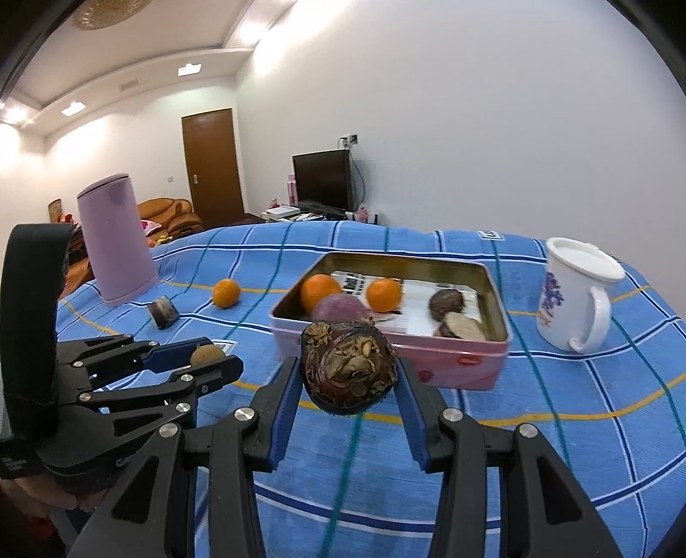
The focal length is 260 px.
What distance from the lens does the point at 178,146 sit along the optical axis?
306.5 cm

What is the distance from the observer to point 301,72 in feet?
5.82

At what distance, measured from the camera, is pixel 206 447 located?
6.3cm

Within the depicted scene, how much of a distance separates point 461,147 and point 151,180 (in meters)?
4.27

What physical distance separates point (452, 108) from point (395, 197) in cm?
69.5

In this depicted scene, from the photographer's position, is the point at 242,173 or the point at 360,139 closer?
the point at 360,139

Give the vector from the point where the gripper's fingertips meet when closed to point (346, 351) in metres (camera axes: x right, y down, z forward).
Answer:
(-0.001, -0.014, -0.023)

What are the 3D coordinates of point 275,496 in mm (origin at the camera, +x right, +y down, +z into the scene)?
(-44, 123, 124)

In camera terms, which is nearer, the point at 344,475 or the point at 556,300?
the point at 344,475

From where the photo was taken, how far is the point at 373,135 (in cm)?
150.1

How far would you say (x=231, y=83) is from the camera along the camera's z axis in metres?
3.06

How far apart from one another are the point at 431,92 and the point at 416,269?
1333mm

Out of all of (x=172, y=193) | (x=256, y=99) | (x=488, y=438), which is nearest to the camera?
(x=488, y=438)

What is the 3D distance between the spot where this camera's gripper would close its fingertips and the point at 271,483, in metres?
0.10

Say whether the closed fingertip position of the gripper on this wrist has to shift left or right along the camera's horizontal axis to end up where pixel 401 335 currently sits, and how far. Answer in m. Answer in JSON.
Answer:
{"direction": "right", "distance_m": 0.038}

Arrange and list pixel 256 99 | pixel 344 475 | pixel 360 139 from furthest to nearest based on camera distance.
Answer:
pixel 256 99
pixel 360 139
pixel 344 475

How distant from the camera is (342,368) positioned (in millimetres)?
103

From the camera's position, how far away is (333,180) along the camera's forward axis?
1.78 meters

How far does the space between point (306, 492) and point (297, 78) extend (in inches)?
111.85

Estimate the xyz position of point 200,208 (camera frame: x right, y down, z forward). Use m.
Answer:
(-2.439, -1.463, 3.734)

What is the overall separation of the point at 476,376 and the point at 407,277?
17.0 cm

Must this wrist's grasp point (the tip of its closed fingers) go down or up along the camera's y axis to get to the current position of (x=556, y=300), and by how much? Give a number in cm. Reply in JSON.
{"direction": "up", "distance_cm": 3.3}

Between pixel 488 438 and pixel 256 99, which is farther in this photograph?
pixel 256 99

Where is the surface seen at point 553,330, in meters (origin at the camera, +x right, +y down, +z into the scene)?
(0.216, 0.035, 0.212)

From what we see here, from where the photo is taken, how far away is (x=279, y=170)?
2.73 meters

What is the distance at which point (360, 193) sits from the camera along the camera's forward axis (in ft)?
5.95

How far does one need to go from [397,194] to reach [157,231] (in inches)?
122.47
